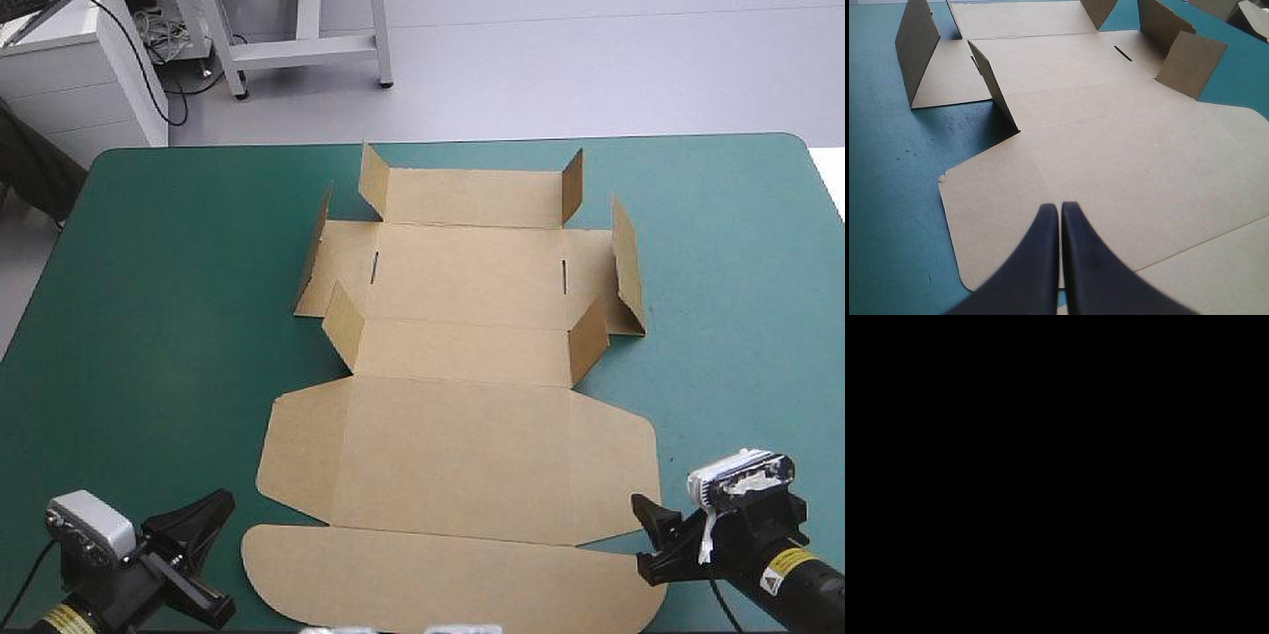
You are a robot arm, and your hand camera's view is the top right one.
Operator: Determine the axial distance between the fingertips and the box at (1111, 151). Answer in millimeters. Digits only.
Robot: 273
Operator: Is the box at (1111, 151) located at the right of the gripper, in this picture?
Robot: yes
